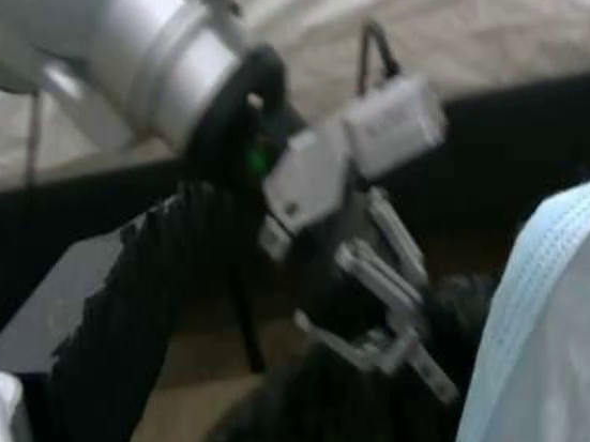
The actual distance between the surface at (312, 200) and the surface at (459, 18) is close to 0.513m.
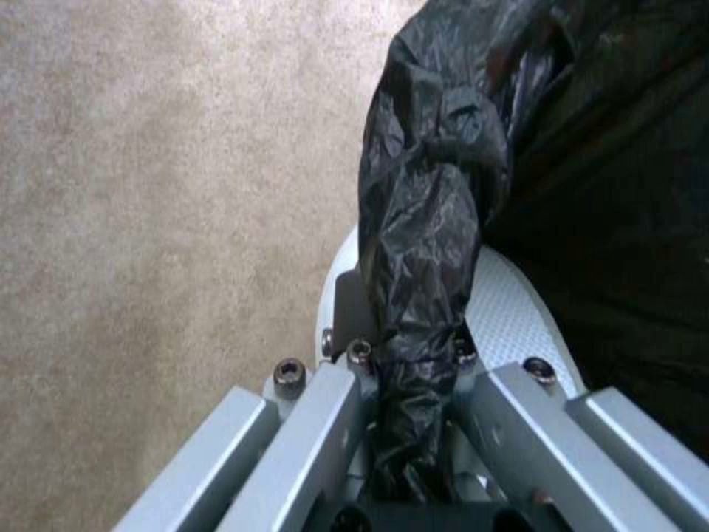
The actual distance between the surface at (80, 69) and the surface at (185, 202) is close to 0.231m.
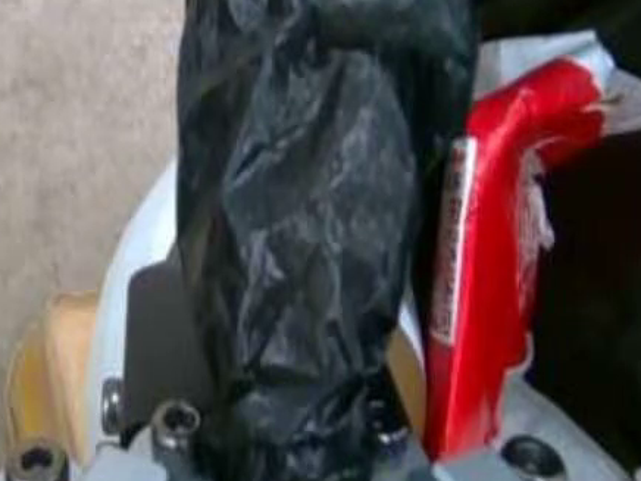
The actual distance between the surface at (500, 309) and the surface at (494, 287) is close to 0.004m.
